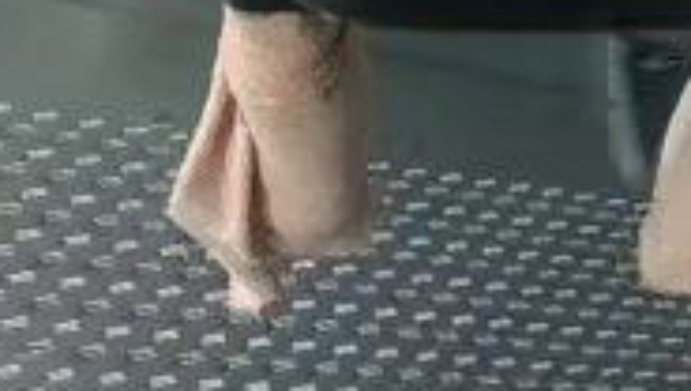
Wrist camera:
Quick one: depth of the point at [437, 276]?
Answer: Close to 553 millimetres.
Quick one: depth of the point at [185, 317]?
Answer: Close to 501 millimetres.
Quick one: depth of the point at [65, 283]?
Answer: Close to 489 millimetres.
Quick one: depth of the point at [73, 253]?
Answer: Close to 497 millimetres.
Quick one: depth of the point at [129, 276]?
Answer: Close to 500 millimetres.
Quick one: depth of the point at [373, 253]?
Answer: Close to 547 millimetres.
